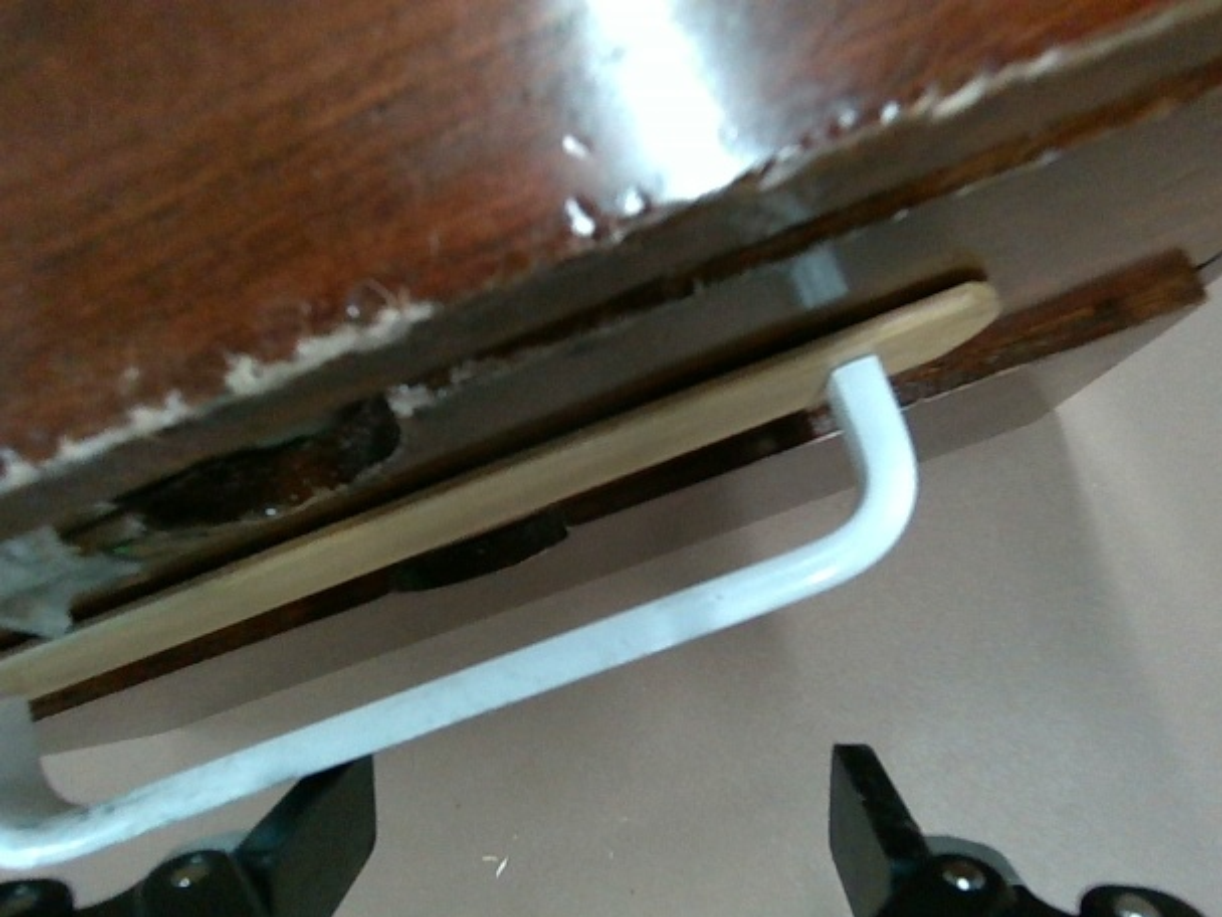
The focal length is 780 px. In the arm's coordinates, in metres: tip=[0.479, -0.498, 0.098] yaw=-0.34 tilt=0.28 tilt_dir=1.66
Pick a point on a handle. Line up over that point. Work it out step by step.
Handle: pixel (47, 829)
Going straight down, the gripper lands at: (659, 722)
Offset right in the picture ≈ -0.078 m
Offset up in the picture ≈ 0.003 m
Picture right, in the arm's axes = (cos(yaw), sin(yaw)) = (cos(-0.34), sin(-0.34)) = (0.943, -0.333)
Picture up, in the arm's axes = (-sin(yaw), cos(yaw)) = (0.333, 0.943)
Move = offset right · picture right + offset up · picture up = -0.078 · (0.943, -0.333) + 0.003 · (0.333, 0.943) = (-0.073, 0.029) m
Goal = tip + move = (0.479, -0.498) + (-0.073, 0.029) = (0.406, -0.469) m
Distance to move = √((-0.073)² + 0.029²) = 0.079 m
Lined up already (within 0.02 m)? 0.079 ≥ 0.02, so no
